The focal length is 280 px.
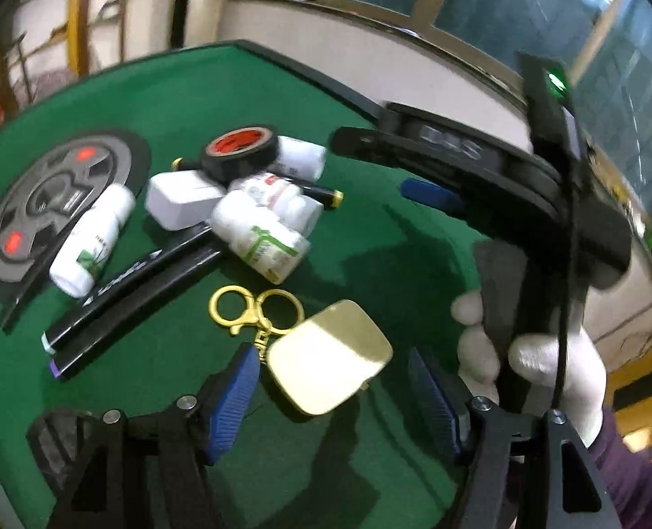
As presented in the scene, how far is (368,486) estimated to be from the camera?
4.97 inches

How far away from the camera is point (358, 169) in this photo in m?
0.290

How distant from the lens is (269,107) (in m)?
0.330

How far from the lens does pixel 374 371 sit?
0.516ft

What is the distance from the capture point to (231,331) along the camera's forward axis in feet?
0.529

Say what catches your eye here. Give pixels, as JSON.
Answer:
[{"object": "flat gold metal keyring tag", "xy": [330, 358]}]

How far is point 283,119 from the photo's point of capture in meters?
0.318

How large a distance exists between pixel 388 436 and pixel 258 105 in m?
0.395

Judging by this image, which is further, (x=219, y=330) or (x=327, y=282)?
(x=327, y=282)

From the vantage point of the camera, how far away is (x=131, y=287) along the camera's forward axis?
0.145 meters

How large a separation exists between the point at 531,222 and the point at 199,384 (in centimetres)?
18.9

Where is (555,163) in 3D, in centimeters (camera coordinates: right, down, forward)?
(11.0, -5.0, 9.3)

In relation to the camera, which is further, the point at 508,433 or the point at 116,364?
the point at 116,364

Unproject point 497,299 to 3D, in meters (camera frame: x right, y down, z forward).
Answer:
(0.093, 0.018, 0.129)

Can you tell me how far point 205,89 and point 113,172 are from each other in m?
0.220

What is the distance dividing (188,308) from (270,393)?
75 mm

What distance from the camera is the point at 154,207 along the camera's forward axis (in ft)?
0.541
